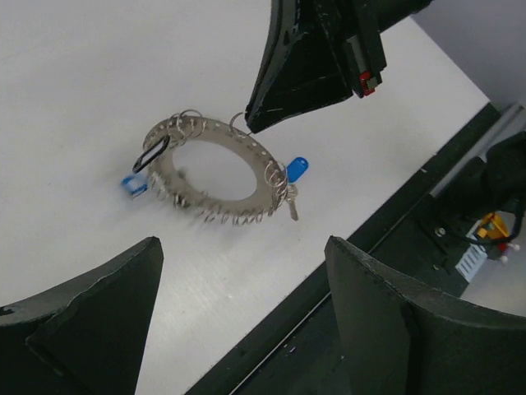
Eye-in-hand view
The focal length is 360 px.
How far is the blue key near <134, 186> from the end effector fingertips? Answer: 31.0 centimeters.
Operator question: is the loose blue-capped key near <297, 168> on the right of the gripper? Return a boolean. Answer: True
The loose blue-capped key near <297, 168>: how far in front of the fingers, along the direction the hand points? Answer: 26.6 centimeters.
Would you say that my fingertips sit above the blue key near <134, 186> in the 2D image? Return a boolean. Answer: False.
